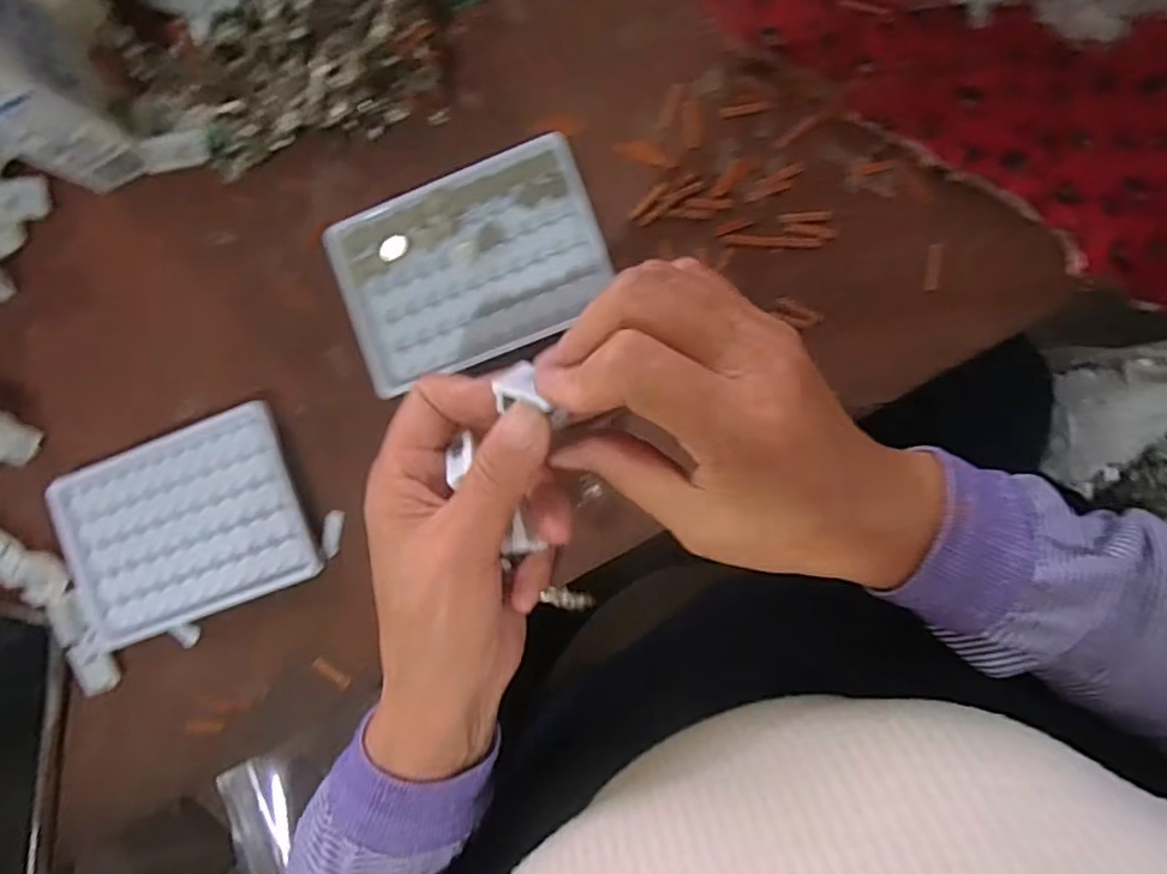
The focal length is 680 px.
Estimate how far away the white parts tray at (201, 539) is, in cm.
36.1
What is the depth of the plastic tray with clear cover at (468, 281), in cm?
34.5
